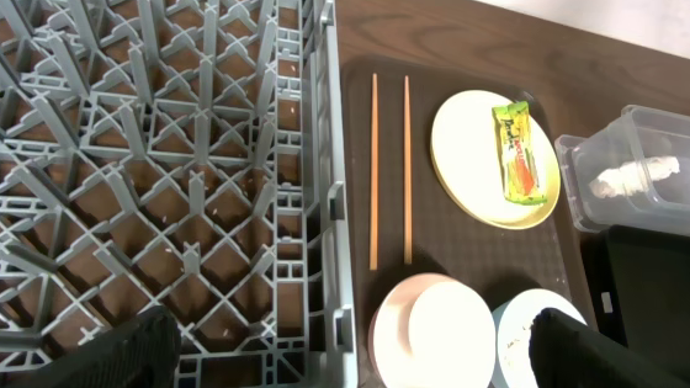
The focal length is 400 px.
Between the spot at (248, 46) and the spot at (17, 187), which is further from where the shot was taken? Answer: the spot at (248, 46)
Along the viewing direction, how far away is the spot at (513, 47)? Roughly is fine. Say it as you would aloud. Answer: six hundred one millimetres
Tell me how far into the scene the spot at (270, 153) sits, measured from the camera. Roughly is fine. Say it as you would aloud. Answer: three hundred ninety-five millimetres
depth check: the spot at (460, 296) beyond the spot at (354, 97)? Answer: nope
Judging from the image, how far is the spot at (248, 46) from the spot at (42, 211)? Roughly is fine. Say it as you would aloud. Answer: two hundred fifty-one millimetres
How much distance lies between the spot at (513, 47) and the spot at (354, 97), point to point? Roughly is fine. Say it as you would aloud. Answer: three hundred millimetres
What's the range from the camera to the spot at (42, 211)? Roughly is fine. Say it as you would aloud. Answer: three hundred fourteen millimetres
In three-dimensional space, how far apart are the spot at (460, 296) and the spot at (17, 187)? Roughly is fine. Say it as you would aloud. Answer: three hundred seventy-eight millimetres
